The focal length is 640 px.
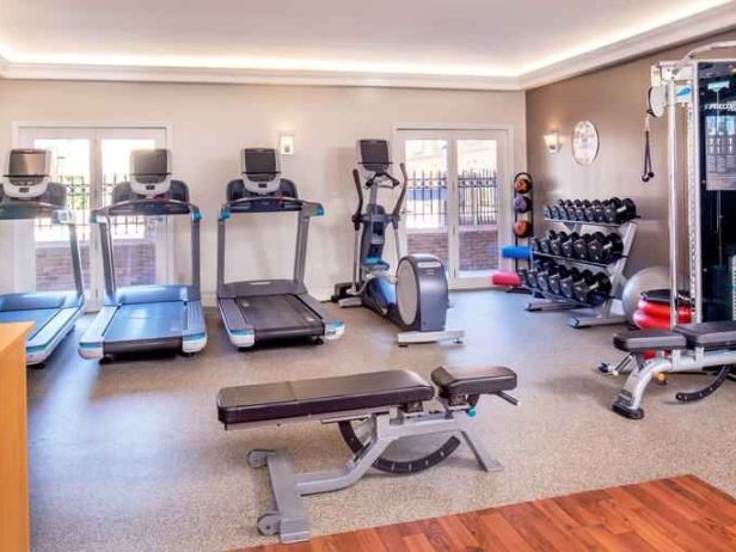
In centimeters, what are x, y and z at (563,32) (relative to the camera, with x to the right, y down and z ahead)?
(194, -241, 636)

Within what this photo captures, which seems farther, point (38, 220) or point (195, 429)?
point (38, 220)

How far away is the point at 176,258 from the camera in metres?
7.54

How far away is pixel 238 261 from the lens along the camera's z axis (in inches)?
305

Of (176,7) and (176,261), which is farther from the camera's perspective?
(176,261)

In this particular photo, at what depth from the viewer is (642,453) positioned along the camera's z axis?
319 cm

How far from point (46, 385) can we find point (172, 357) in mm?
999

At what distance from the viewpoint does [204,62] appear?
7333mm

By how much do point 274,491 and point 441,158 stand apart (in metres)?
6.43

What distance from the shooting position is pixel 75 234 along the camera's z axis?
6.25 metres

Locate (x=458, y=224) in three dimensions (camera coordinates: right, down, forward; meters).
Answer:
(1.21, -0.70, 8.61)

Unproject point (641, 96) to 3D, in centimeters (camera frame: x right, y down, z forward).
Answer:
(277, -182, 650)

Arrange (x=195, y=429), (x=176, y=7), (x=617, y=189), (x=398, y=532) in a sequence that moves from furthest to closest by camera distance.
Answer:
(x=617, y=189) > (x=176, y=7) > (x=195, y=429) > (x=398, y=532)

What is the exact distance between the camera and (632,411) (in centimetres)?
369

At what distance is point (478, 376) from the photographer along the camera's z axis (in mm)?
2988

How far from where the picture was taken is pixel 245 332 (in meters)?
5.24

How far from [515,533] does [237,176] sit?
6040 millimetres

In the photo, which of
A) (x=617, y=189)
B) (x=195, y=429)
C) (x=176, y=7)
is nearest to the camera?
(x=195, y=429)

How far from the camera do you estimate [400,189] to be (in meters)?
8.26

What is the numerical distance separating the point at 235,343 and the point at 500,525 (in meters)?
3.16

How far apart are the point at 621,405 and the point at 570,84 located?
16.6 ft

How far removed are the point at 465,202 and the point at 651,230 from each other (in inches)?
108

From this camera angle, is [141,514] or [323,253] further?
[323,253]
